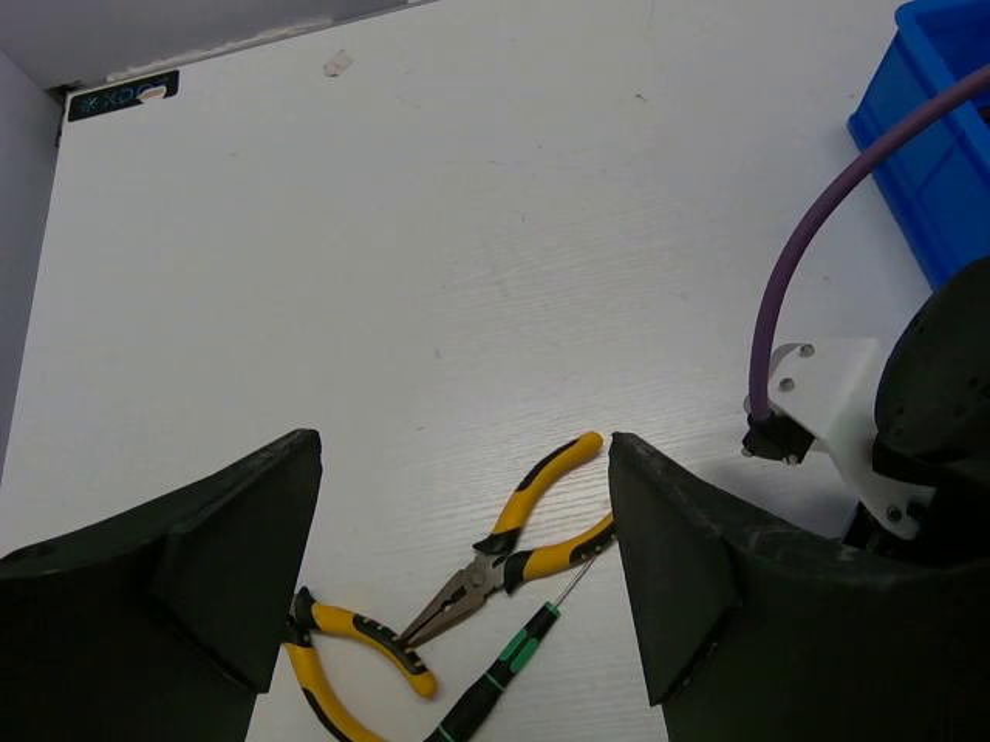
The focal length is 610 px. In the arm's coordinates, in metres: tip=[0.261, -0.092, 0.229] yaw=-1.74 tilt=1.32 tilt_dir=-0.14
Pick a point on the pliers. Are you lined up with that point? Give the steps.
Pliers: pixel (497, 568)
Where the gripper would land if lowered vertically: (518, 562)
Offset right in the image ≈ -0.012 m
Offset up in the image ≈ -0.003 m
Image right, in the arm's axes = (cos(yaw), sin(yaw)) = (cos(-1.74), sin(-1.74)) = (-0.168, -0.986)
Image up, in the arm's axes = (-sin(yaw), cos(yaw)) = (0.986, -0.168)
Move = offset right · image right + offset up · image up = -0.012 · (-0.168, -0.986) + (-0.003) · (0.986, -0.168) = (-0.001, 0.012) m
New position = tip + move = (0.261, -0.092) + (-0.001, 0.012) = (0.260, -0.080) m
Distance to move = √((-0.001)² + 0.012²) = 0.012 m
Lined up (within 0.02 m)? 0.012 < 0.02, so yes
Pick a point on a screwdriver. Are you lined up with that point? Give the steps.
Screwdriver: pixel (480, 699)
Where the gripper would land if lowered vertically: (518, 562)
Offset right in the image ≈ -0.021 m
Offset up in the image ≈ -0.069 m
Image right, in the arm's axes = (cos(yaw), sin(yaw)) = (cos(-1.74), sin(-1.74)) = (-0.168, -0.986)
Image up, in the arm's axes = (-sin(yaw), cos(yaw)) = (0.986, -0.168)
Move = offset right · image right + offset up · image up = -0.021 · (-0.168, -0.986) + (-0.069) · (0.986, -0.168) = (-0.065, 0.032) m
New position = tip + move = (0.261, -0.092) + (-0.065, 0.032) = (0.196, -0.060) m
Distance to move = √((-0.065)² + 0.032²) = 0.072 m
Lined up (within 0.02 m)? 0.072 ≥ 0.02, so no
